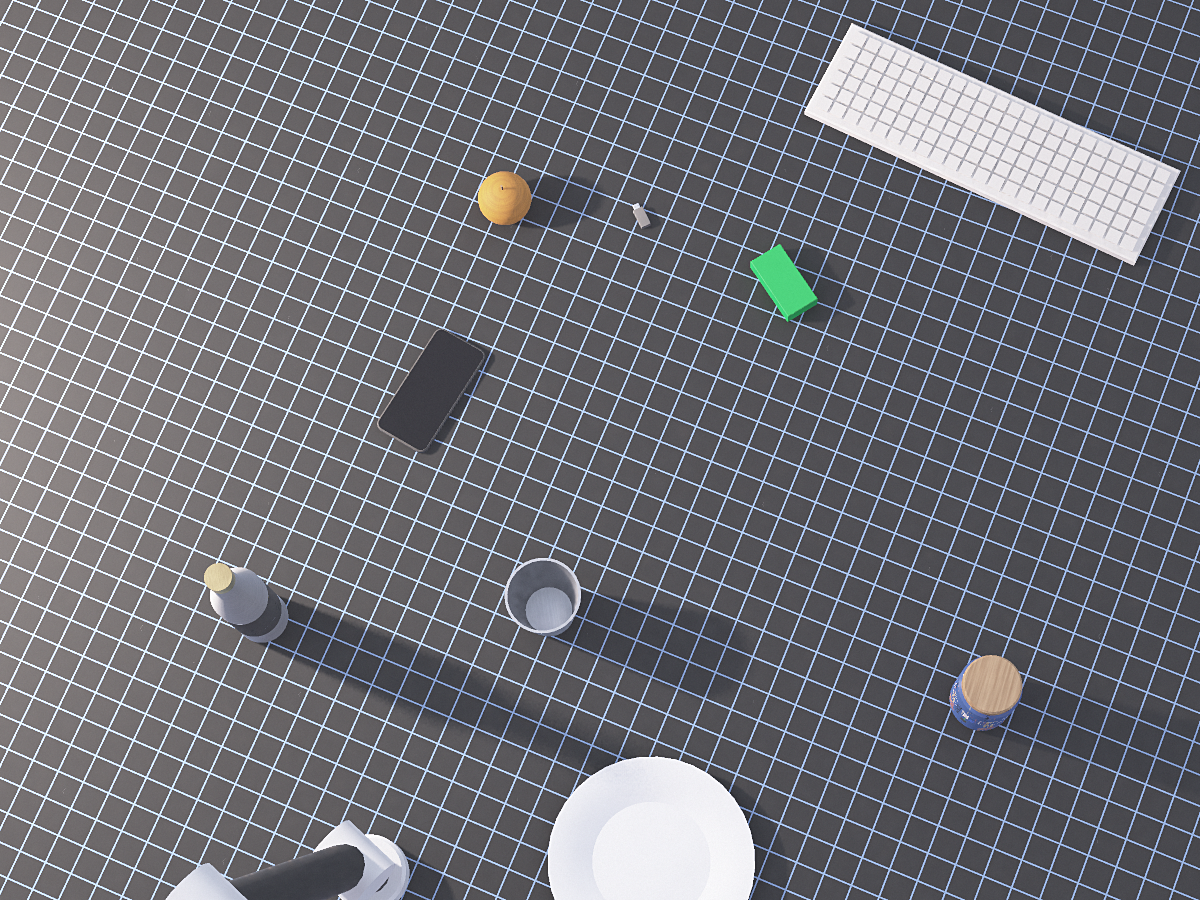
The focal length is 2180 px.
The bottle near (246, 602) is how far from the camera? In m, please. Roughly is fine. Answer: 2.4
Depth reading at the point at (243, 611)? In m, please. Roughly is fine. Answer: 2.4
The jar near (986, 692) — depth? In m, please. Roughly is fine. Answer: 2.3
